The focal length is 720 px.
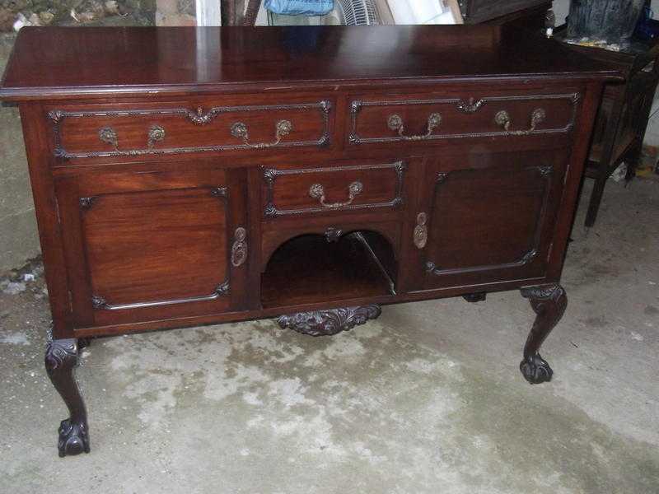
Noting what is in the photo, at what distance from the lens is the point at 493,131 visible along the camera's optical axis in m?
1.86

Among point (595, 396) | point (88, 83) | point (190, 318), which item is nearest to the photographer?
point (88, 83)

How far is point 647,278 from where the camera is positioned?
2.94 m

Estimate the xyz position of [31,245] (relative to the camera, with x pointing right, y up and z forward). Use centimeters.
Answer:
(-114, 0, 274)

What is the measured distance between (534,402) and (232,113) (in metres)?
1.32

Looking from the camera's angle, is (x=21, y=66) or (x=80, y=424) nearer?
(x=21, y=66)

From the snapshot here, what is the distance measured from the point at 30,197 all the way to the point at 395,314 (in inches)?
56.2

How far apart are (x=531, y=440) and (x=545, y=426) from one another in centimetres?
9

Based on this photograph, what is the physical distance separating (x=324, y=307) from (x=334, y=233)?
0.80 feet

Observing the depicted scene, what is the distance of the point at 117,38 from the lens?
1908 millimetres

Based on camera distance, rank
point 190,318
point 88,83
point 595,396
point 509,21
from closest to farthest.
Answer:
point 88,83
point 190,318
point 595,396
point 509,21

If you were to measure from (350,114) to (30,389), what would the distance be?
4.26ft

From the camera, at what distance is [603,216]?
11.2ft

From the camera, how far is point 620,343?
2.55m

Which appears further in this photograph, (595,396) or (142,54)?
(595,396)

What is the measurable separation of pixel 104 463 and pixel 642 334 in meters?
1.88

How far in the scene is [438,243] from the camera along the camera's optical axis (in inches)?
78.7

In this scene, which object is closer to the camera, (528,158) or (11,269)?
(528,158)

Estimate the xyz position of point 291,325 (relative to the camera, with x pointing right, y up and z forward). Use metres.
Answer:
(-0.11, -0.22, 2.03)

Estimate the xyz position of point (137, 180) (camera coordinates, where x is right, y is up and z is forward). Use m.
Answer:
(-0.44, 0.15, 1.65)

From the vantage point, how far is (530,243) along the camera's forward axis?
2104 millimetres

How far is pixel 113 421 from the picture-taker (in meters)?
2.08

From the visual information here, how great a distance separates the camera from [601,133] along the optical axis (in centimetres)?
321
